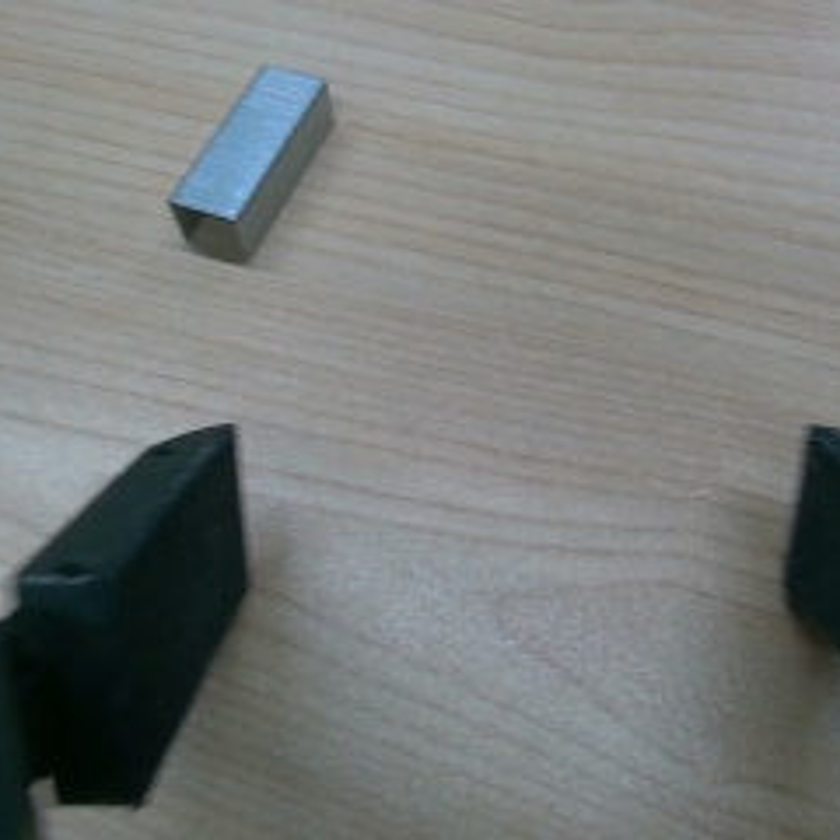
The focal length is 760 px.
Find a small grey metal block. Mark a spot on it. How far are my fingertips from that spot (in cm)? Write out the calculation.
Where the fingertips would meet: pixel (510, 463), depth ~ 11.2 cm
Small grey metal block: pixel (243, 176), depth ~ 12.4 cm
Ahead = object depth - fingertip depth = 12.4 - 11.2 = 1.2 cm
Right of the fingertips ~ -4.3 cm
Down from the fingertips ~ -4.6 cm
Total distance = sqrt(ahead**2 + right**2 + down**2) = sqrt(1.2**2 + (-4.3)**2 + (-4.6)**2) = 6.4 cm
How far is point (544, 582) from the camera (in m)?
0.102
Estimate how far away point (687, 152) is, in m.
0.138
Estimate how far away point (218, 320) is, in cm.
12.3
